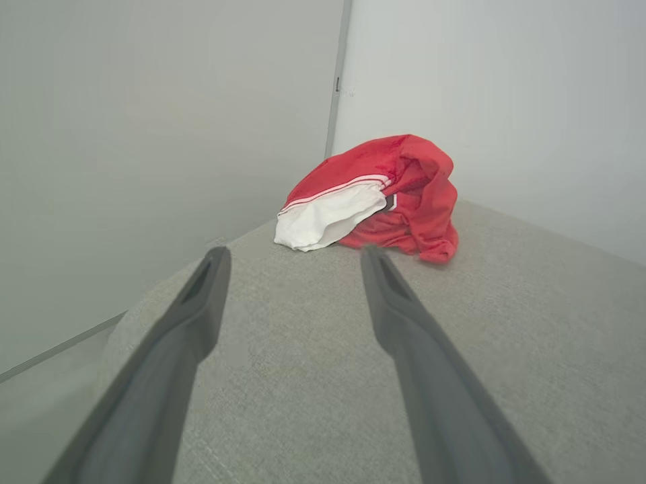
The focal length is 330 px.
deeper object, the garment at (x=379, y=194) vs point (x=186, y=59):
point (x=186, y=59)
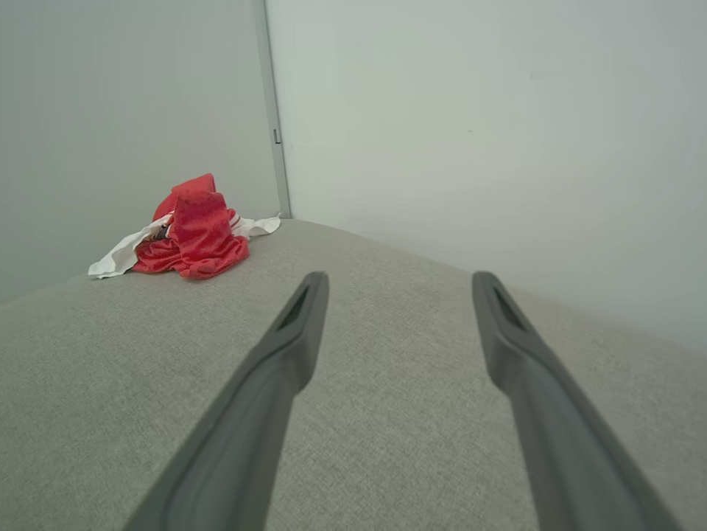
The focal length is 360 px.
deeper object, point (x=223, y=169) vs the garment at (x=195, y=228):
point (x=223, y=169)
